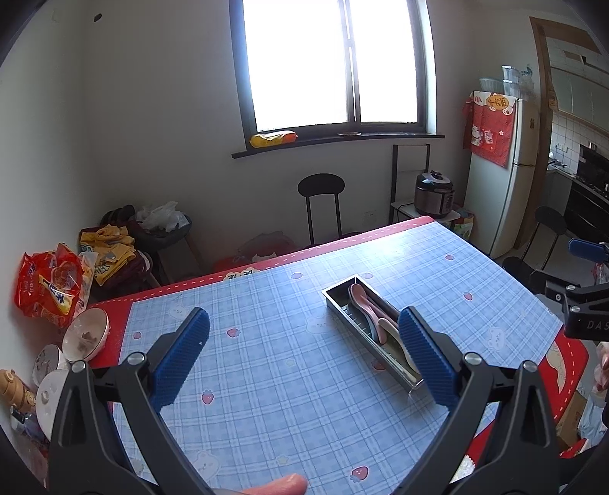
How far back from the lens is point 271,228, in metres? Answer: Around 1.425 m.
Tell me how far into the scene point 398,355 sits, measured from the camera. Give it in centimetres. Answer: Around 39.3 cm.
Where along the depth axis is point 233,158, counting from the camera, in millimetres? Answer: Around 1137 mm.
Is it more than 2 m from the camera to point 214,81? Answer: No.
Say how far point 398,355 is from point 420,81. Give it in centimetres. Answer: Around 192.2 cm.
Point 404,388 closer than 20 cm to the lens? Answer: No.
